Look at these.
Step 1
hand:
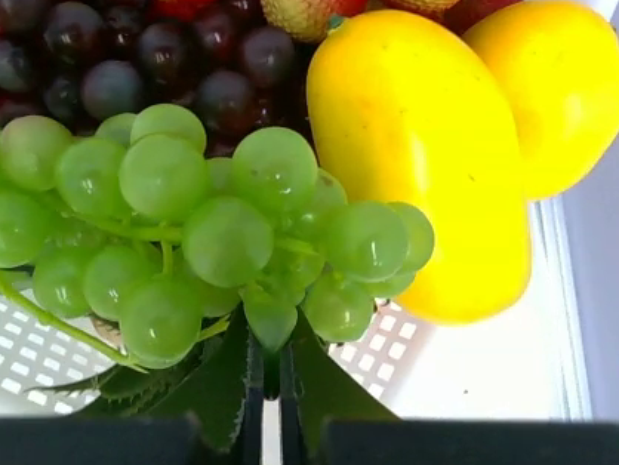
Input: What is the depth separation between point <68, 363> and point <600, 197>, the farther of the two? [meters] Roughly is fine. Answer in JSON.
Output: {"result_m": 0.18}
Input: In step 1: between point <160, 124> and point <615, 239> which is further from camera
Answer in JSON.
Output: {"result": "point <615, 239>"}
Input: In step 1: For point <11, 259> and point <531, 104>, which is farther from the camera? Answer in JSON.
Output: {"result": "point <531, 104>"}
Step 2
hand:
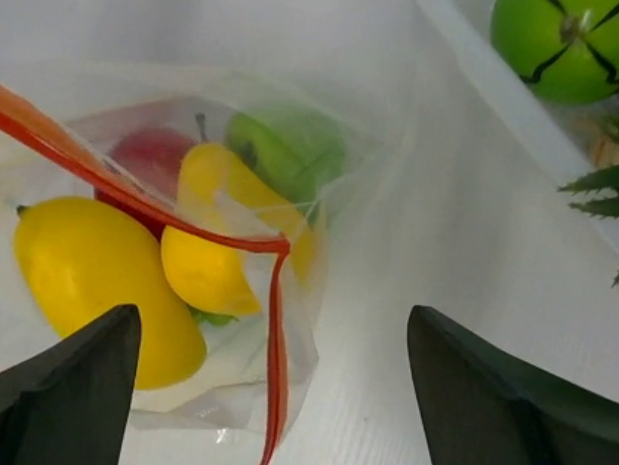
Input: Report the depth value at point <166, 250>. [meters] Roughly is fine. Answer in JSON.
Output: {"result_m": 0.27}
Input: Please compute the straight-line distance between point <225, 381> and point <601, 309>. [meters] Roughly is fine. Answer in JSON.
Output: {"result_m": 0.23}
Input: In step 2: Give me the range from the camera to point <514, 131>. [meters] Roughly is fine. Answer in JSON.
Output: {"result_m": 0.25}
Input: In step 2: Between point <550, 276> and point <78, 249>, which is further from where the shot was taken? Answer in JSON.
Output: {"result": "point <550, 276>"}
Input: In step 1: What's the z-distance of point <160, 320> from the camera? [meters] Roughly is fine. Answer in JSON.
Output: {"result_m": 0.12}
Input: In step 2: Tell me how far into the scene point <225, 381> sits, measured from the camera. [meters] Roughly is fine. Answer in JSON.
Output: {"result_m": 0.37}
